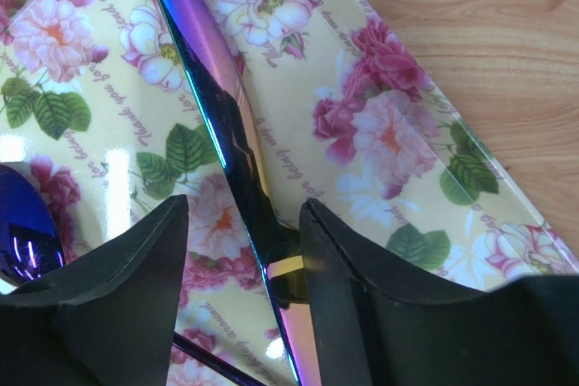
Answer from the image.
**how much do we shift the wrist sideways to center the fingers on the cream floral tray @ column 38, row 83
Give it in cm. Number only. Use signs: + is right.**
-7.7

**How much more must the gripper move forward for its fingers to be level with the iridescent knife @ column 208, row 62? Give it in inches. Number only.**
1.3

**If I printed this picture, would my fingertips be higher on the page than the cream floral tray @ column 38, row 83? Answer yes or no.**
no

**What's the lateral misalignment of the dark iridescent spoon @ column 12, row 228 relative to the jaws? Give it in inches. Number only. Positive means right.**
-3.3

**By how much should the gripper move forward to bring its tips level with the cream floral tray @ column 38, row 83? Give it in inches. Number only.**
1.6

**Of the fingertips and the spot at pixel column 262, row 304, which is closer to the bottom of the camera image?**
the spot at pixel column 262, row 304

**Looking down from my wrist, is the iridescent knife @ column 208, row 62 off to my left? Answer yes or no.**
yes

